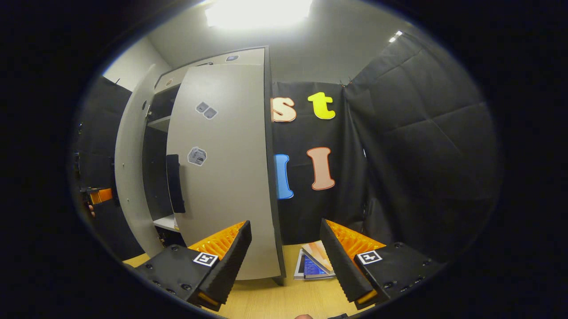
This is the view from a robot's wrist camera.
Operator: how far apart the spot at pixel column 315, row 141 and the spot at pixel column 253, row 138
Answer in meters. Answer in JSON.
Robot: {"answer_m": 0.733}
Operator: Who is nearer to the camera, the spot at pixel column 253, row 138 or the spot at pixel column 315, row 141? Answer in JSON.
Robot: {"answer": "spot at pixel column 253, row 138"}
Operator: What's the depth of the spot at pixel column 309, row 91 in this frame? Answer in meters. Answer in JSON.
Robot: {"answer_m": 1.048}
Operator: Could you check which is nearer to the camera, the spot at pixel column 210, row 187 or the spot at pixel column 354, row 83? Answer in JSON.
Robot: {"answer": "spot at pixel column 210, row 187"}
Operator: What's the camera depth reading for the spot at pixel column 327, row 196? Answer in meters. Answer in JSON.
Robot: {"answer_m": 0.953}
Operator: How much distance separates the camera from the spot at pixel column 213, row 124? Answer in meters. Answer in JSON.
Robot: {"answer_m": 0.300}
